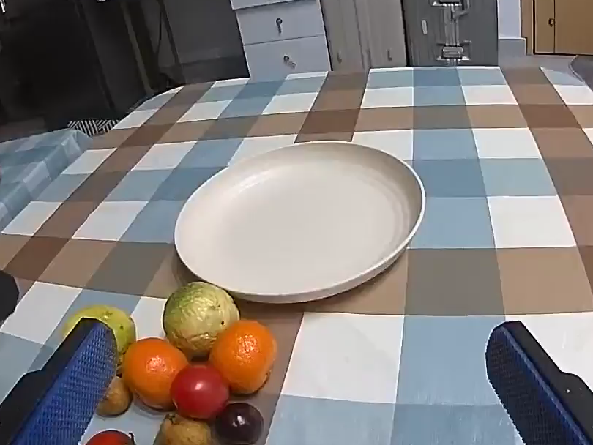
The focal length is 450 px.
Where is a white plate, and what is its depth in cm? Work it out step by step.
Pixel: (307, 219)
Opposite edges: (182, 260), (422, 185)
Span in pixels = sqrt((422 - 182)^2 + (260 - 185)^2) = 251 px
Physical span ≈ 20.7 cm
Distance from the camera = focal length * physical span / span in pixels = 450 * 20.7 / 251 = 37.1 cm
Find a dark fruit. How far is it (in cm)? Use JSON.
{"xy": [237, 424], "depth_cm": 22.3}
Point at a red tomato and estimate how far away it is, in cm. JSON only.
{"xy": [197, 388], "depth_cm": 22.1}
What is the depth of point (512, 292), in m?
0.29
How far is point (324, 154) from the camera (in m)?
0.45
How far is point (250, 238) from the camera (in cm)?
38.2
